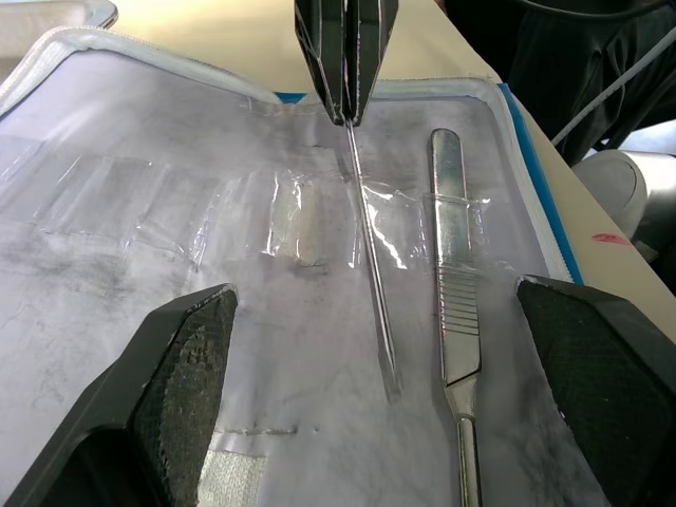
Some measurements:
**Question:** Would you say the spot at pixel (484, 284) lies more than 210 mm from where the camera is? True or false?
**Answer:** False.

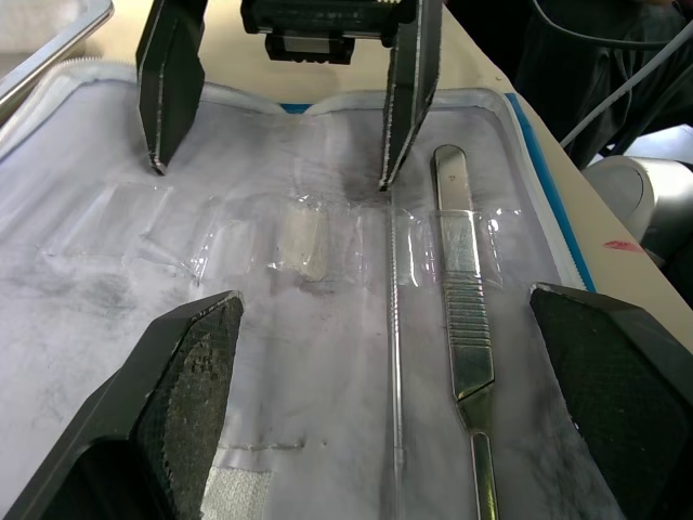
**Question:** Would you say the spot at pixel (116, 267) lies more than 68 mm from where the camera is? True or false?
**Answer:** True.

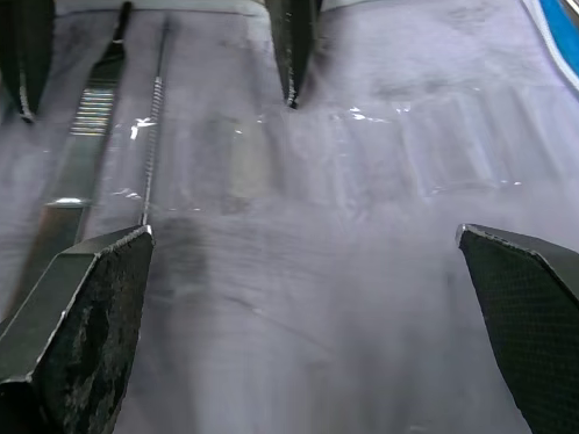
**Question:** Would you say the spot at pixel (404, 150) lies more than 50 mm from where the camera is? True or false?
**Answer:** True.

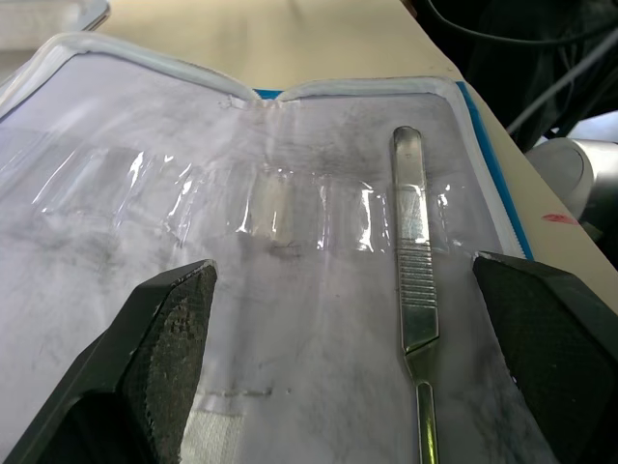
**Question:** Would you say the spot at pixel (132, 79) lies more than 400 mm from where the camera is? True or false?
**Answer:** False.

